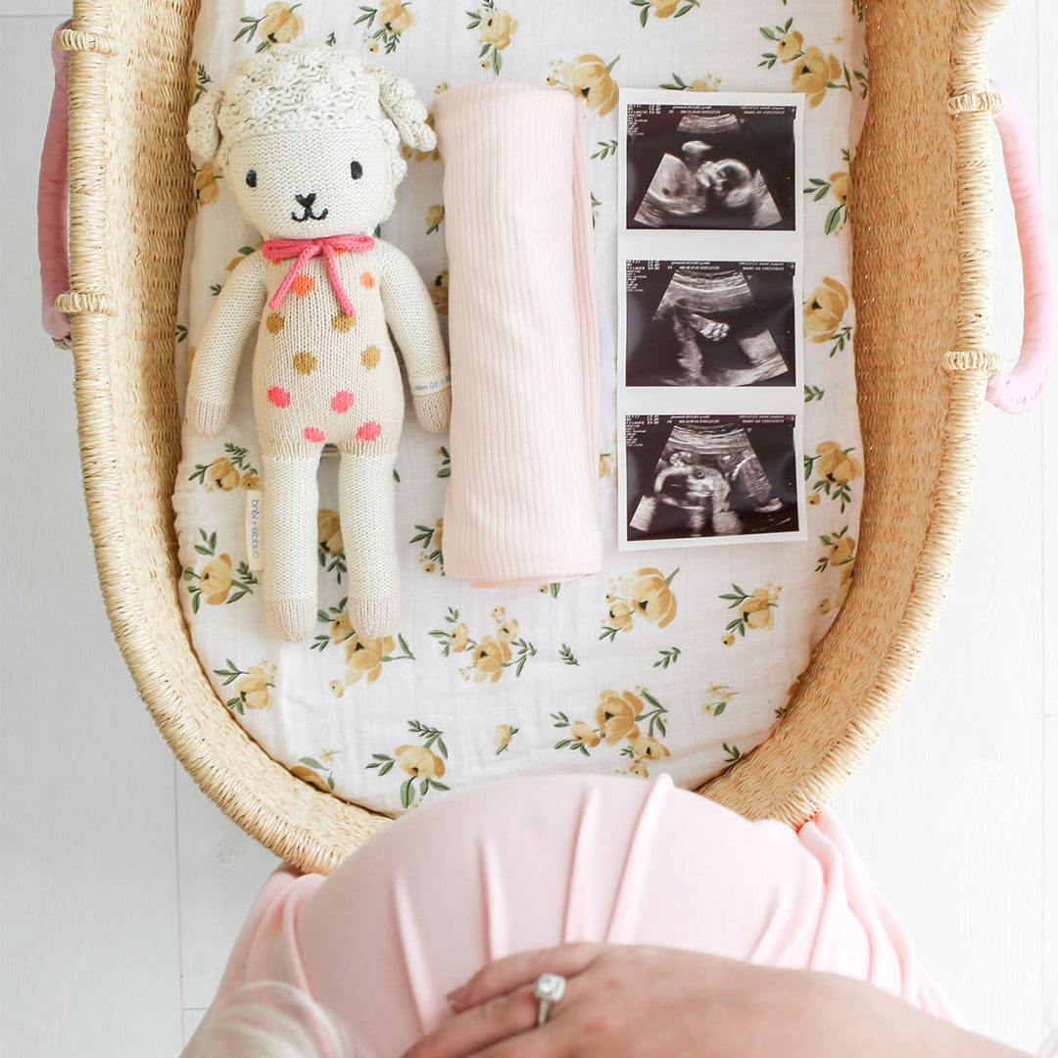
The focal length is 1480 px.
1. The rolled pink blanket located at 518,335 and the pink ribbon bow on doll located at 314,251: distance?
~12.1 centimeters
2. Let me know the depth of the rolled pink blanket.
~82.6 centimeters
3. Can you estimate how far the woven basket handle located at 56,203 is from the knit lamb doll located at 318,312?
~16.3 centimeters
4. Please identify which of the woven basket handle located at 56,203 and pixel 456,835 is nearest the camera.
pixel 456,835
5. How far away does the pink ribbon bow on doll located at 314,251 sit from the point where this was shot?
~81.3 centimeters
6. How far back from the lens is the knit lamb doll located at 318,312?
~81.5 centimeters
